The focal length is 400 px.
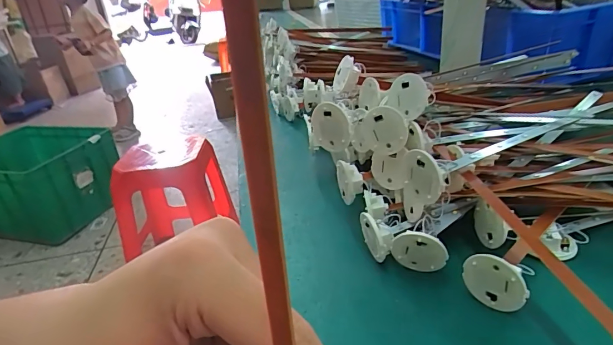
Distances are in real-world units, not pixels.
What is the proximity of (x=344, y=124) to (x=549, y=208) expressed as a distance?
17.5 centimetres

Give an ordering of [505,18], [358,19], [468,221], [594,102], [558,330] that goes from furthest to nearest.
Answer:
[358,19]
[505,18]
[594,102]
[468,221]
[558,330]

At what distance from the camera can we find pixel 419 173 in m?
0.27

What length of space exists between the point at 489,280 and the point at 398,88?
16.8 centimetres

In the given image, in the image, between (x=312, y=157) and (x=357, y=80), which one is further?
(x=312, y=157)

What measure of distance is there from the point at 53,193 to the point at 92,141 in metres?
0.36

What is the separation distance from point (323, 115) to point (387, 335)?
16.1cm

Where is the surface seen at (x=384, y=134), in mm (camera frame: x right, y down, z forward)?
(63, -30, 318)

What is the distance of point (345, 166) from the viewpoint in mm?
338

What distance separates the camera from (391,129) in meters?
0.31

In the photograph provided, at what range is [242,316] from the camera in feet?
0.39

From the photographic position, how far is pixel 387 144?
31.4cm

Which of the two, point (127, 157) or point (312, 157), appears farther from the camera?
point (127, 157)

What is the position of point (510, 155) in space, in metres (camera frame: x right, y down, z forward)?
(0.184, -0.015, 0.356)

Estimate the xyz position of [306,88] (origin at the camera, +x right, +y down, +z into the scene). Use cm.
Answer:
(0.0, -9.7, 45.5)

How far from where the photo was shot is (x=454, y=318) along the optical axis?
250 millimetres

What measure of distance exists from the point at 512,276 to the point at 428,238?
0.06 metres

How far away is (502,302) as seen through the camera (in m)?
0.25

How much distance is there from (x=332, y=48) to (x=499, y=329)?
0.73 meters

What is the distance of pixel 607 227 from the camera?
0.31 metres

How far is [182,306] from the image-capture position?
120 millimetres

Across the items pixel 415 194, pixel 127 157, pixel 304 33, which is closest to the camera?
pixel 415 194

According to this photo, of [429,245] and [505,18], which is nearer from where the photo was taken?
[429,245]
